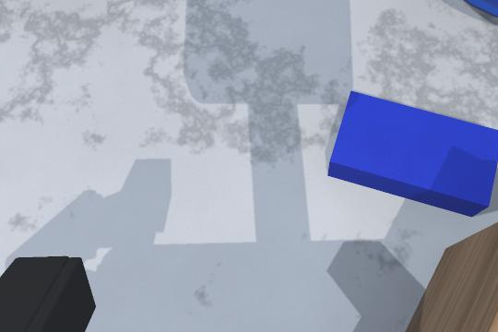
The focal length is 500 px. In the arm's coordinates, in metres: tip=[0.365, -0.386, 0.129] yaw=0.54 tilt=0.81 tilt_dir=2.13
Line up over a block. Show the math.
Block: pixel (416, 154)
Where the gripper would land if it went straight down: (321, 294)
Error right in the picture: about 0.033 m
Error up in the picture: about 0.044 m
Picture right, in the arm's axes = (cos(yaw), sin(yaw)) = (cos(0.54), sin(0.54)) = (0.858, 0.514)
Picture up, in the arm's axes = (-sin(yaw), cos(yaw)) = (-0.514, 0.858)
Move = error right * picture right + error up * picture up = 0.033 * (0.858, 0.514) + 0.044 * (-0.514, 0.858) = (0.006, 0.055) m
New position = tip + move = (0.365, -0.386) + (0.006, 0.055) = (0.371, -0.331) m
Distance to move = sqrt(0.006^2 + 0.055^2) = 0.055 m
Lined up before the move (within 0.02 m)? 0.055 >= 0.02, so no
